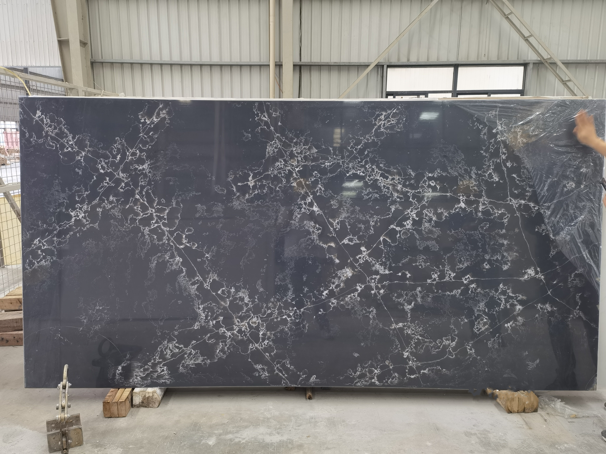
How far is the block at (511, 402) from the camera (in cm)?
277.8
